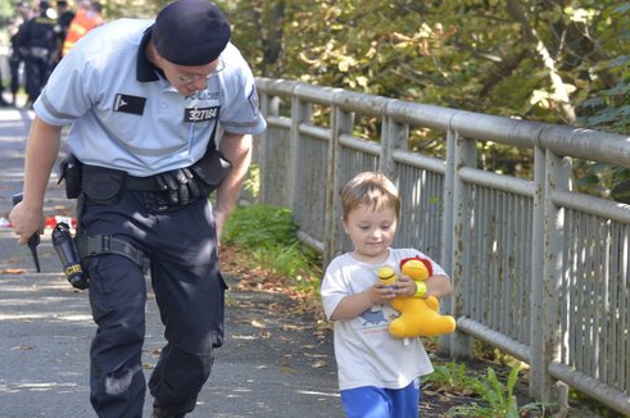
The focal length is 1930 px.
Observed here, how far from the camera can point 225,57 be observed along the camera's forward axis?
6201 millimetres

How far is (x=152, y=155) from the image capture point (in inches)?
238

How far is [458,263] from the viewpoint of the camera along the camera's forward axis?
352 inches

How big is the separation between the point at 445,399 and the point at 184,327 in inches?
87.3

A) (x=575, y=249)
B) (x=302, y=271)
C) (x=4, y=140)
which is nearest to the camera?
(x=575, y=249)

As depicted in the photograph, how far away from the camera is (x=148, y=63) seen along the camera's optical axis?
5961 millimetres

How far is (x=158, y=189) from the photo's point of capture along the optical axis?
6.08m

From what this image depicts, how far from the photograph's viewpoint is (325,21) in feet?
48.5

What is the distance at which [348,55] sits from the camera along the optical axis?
1369 cm

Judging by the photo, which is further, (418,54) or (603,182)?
(418,54)

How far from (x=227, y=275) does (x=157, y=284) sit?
5.83 metres

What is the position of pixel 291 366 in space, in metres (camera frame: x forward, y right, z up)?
(8.82, -0.11, -0.72)

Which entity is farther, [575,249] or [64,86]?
[575,249]

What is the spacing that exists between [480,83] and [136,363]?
331 inches

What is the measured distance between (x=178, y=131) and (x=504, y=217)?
8.52 feet

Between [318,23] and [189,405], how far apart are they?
8.71 metres

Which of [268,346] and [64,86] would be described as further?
[268,346]

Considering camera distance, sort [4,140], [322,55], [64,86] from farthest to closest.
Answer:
1. [4,140]
2. [322,55]
3. [64,86]

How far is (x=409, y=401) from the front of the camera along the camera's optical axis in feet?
20.1

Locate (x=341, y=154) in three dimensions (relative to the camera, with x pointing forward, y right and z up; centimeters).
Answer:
(1149, 16, 32)

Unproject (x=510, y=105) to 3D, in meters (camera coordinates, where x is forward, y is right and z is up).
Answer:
(13.36, 1.35, 0.71)

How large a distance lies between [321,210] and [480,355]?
10.6ft

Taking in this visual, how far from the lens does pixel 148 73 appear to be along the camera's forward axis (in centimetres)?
595
